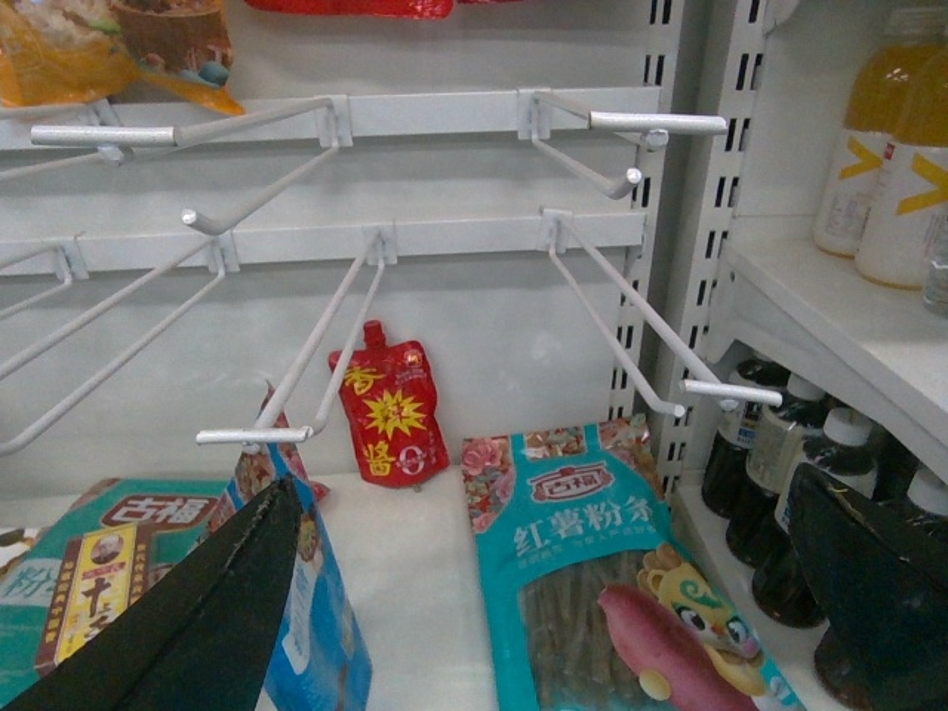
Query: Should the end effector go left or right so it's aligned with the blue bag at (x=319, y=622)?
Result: Left
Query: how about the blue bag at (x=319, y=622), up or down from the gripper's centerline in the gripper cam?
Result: Down
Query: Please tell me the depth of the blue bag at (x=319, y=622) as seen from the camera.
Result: 370 millimetres
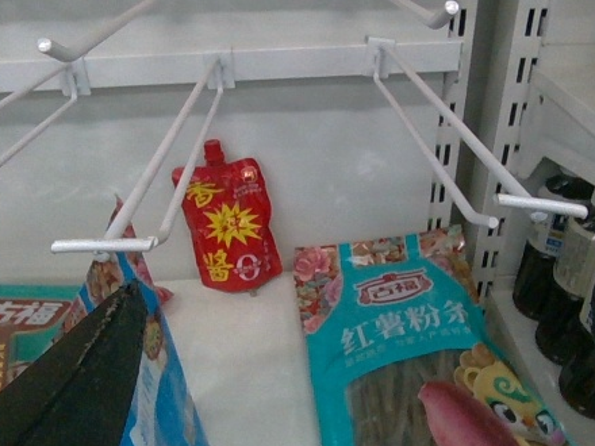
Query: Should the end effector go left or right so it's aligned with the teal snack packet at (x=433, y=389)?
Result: Right
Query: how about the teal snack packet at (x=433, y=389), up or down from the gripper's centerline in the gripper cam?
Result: Down
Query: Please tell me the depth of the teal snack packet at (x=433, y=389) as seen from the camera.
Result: 436 millimetres
